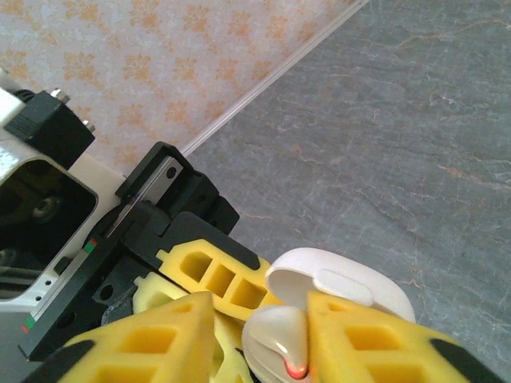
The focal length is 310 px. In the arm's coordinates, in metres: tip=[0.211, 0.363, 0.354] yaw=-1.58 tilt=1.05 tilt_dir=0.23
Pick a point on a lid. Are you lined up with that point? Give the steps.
Lid: pixel (302, 270)
Spot straight below the gripper: (259, 306)
Error right in the image ≈ 0.014 m
Error up in the image ≈ 0.008 m
Image right, in the arm's axes = (cos(yaw), sin(yaw)) = (cos(-1.58), sin(-1.58)) = (-0.009, -1.000)
Image up, in the arm's axes = (-sin(yaw), cos(yaw)) = (1.000, -0.009)
Move = error right × image right + error up × image up = 0.014 × (-0.009, -1.000) + 0.008 × (1.000, -0.009) = (0.008, -0.014) m
Goal = tip + move = (0.211, 0.363) + (0.008, -0.014) = (0.219, 0.349) m
Length of the move = √(0.008² + (-0.014)²) = 0.016 m
Lined up (within 0.02 m)? 0.016 < 0.02, so yes
